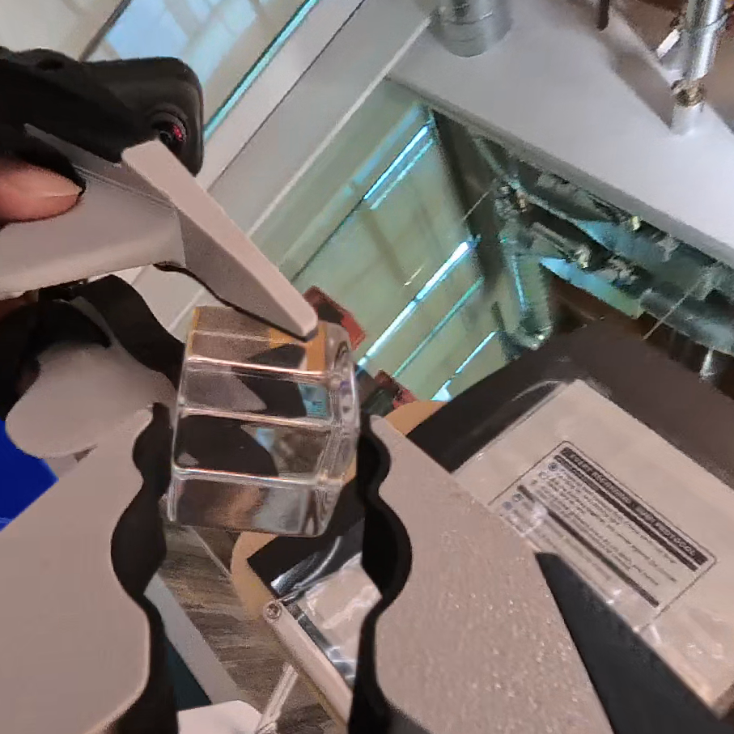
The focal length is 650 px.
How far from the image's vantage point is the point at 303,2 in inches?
140.28

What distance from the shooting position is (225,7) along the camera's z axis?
325.7cm

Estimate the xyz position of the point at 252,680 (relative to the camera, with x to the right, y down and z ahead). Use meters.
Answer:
(-0.437, 1.188, 2.266)

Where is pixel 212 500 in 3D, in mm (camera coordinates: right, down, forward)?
(-34, 30, 135)

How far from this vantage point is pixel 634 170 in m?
3.08

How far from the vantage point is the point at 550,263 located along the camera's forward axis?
503.7 cm

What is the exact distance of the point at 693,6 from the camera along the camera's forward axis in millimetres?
2553

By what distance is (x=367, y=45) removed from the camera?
363.4cm

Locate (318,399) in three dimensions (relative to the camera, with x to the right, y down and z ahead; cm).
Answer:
(-1.1, 0.8, 13.4)

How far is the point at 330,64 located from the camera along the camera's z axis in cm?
366.5

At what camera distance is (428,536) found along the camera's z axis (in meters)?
0.10

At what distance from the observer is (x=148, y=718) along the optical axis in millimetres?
63
